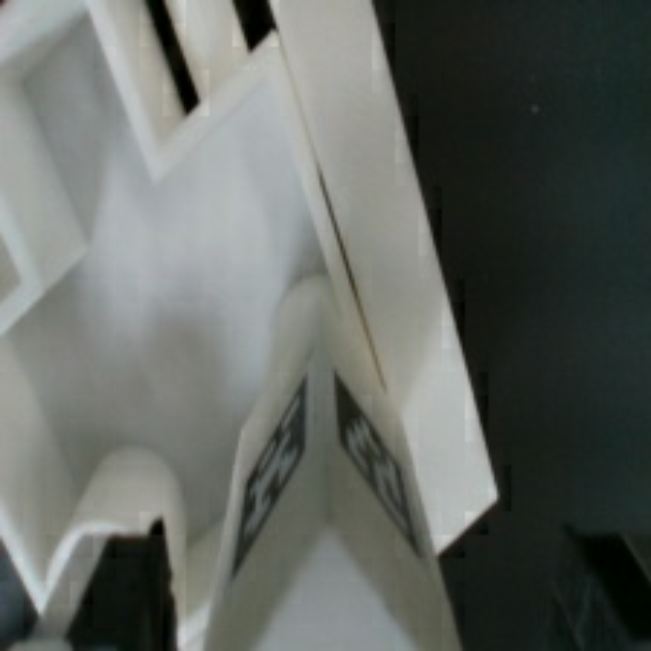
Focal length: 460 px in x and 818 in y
Please tell me the depth of the point at (629,236) as seen from the camera. Measure in metres. Reply in plain English.
It's 0.148 m away.

What's the range from the camera to the point at (4,498) (metres)? Reply in plain English.
Roughly 0.125 m from the viewpoint.

For my depth test, please say which of the point at (167,422) and the point at (350,309) is the farther object. Reply in plain English.
The point at (167,422) sits farther back.

What distance separates the point at (425,172) from the camera (metres)? Reply in plain English.
Close to 0.140 m.

Looking at this photo, what's the depth of the point at (88,106) (metres)? Reply in plain English.
About 0.130 m from the camera.

From the point at (350,309), how far is the point at (88,106) (metres)? Reply in plain English.
Close to 0.081 m.

Find the distance between the point at (425,172) and the point at (4,498). Measure in metres. Reply in plain English.
0.130 m

